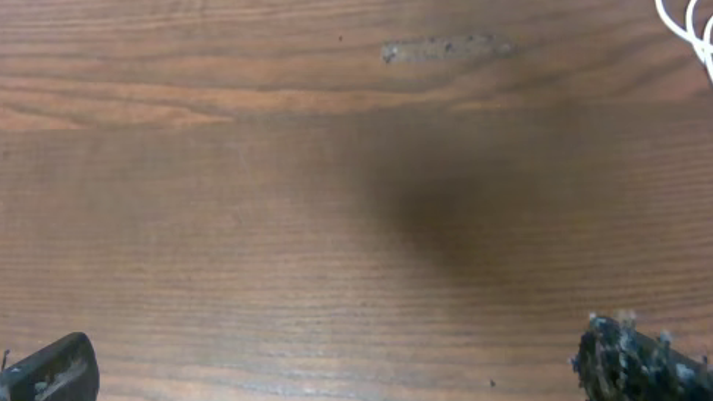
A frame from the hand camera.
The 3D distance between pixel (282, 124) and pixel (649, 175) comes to 9 inches.
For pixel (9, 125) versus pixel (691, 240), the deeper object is pixel (9, 125).
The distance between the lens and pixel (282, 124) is 12 inches.
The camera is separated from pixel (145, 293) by 11 inches.
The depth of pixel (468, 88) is 12 inches.
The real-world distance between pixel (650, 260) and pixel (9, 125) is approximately 16 inches.
